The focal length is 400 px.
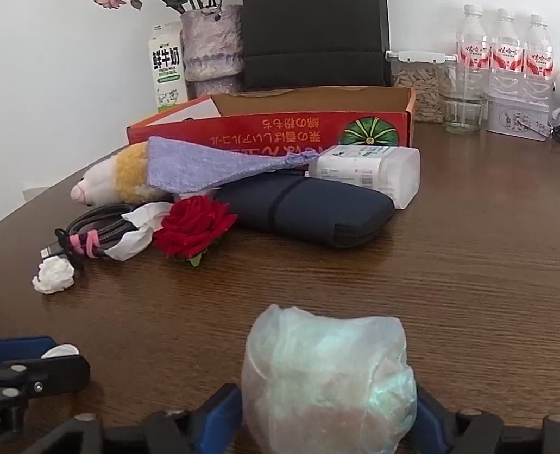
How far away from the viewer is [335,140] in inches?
15.63

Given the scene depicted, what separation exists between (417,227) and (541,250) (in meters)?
0.100

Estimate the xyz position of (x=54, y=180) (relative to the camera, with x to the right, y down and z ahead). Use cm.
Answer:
(-74.7, -18.0, 119.0)

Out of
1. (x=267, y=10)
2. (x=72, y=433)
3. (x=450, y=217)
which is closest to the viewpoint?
(x=72, y=433)

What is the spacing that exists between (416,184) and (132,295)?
0.256 metres

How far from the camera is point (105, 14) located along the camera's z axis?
878mm

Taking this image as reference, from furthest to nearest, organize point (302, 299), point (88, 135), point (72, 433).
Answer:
1. point (88, 135)
2. point (302, 299)
3. point (72, 433)

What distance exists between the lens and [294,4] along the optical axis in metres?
0.643

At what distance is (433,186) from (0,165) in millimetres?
1527

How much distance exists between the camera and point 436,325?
20.0 centimetres

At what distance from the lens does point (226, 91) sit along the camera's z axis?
772 millimetres

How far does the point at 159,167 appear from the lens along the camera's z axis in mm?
315

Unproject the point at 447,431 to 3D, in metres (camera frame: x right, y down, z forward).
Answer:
(0.042, 0.051, 0.086)

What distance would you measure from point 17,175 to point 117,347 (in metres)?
1.384

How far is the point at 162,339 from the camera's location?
0.712 ft

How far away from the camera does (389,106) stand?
575 millimetres

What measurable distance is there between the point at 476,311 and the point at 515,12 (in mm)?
674

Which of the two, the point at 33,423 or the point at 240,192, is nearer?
the point at 33,423

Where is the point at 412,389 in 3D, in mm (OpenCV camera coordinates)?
(40, 49, 112)

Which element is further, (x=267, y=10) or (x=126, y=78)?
(x=126, y=78)

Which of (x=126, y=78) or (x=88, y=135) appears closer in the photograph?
(x=126, y=78)

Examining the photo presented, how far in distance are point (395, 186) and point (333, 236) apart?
80 millimetres

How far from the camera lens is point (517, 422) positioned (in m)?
0.136
